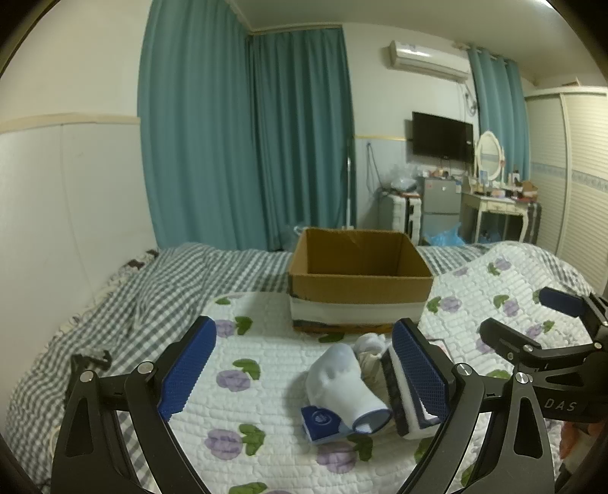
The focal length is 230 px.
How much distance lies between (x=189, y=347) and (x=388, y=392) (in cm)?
22.7

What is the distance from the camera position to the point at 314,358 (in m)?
0.334

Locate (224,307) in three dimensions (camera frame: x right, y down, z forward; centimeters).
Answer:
(-14.7, 9.7, 41.9)

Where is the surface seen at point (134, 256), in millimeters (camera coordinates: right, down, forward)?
(-538, 3, 609)

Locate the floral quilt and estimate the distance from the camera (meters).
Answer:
(243, 437), 0.208 meters

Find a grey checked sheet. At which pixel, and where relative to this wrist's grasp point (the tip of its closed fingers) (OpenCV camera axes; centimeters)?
(126, 303), offset (-41.7, 7.8, 30.1)

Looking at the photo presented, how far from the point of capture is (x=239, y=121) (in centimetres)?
160.7

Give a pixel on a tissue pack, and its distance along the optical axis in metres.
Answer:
(403, 399), 0.193 metres

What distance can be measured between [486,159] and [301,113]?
2.014 metres

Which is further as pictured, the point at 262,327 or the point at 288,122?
the point at 288,122

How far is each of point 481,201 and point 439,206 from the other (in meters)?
0.453

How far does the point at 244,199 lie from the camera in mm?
1807

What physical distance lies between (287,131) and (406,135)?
1.160 meters

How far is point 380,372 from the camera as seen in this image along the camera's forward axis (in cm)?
25.6

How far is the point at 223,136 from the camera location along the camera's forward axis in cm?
135.3

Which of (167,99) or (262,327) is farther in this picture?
(167,99)

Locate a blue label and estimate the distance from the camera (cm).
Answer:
(322, 422), 21.7 cm

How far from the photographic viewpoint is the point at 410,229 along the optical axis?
1.819 metres

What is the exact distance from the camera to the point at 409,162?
1.977 metres

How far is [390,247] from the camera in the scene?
484mm

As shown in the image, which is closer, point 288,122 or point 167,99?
point 167,99
